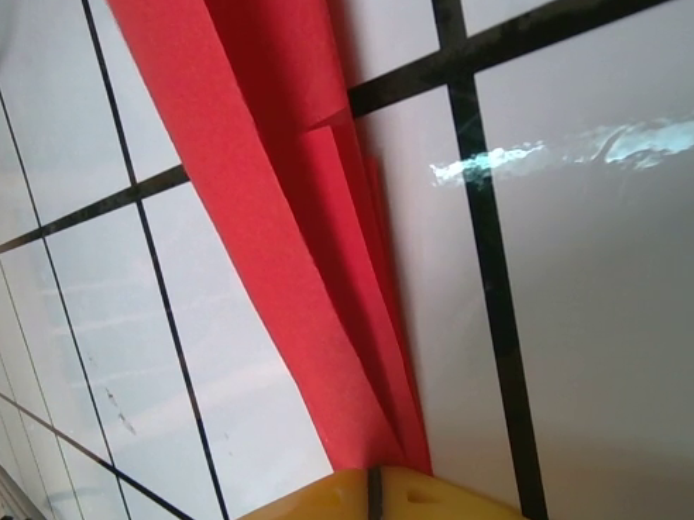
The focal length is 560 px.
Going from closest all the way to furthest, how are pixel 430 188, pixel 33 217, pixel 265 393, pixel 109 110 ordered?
pixel 430 188
pixel 265 393
pixel 109 110
pixel 33 217

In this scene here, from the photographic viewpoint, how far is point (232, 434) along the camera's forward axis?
134mm

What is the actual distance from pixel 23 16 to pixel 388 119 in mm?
148

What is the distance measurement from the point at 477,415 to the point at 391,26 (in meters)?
0.051

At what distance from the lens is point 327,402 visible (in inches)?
3.53

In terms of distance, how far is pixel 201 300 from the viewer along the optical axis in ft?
0.423

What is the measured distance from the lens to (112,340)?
0.606 ft

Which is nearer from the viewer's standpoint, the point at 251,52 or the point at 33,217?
the point at 251,52

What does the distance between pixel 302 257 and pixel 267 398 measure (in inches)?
1.86

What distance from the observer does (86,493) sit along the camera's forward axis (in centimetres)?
28.5

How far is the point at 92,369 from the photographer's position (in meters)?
0.213

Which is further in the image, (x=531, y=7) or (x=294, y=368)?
(x=294, y=368)

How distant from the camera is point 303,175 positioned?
0.078m

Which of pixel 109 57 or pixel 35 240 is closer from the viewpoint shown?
pixel 109 57

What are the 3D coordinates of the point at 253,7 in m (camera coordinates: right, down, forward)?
(-0.012, -0.033, 0.075)

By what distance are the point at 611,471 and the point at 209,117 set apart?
0.071m

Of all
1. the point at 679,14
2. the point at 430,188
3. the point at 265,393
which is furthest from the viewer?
the point at 265,393

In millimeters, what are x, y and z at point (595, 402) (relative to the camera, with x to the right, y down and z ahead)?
(28, 16, 60)

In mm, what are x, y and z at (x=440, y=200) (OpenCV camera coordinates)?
(12, -7, 70)

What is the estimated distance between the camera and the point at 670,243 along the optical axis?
2.01 inches

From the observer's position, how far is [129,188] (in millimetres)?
144

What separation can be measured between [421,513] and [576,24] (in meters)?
0.060
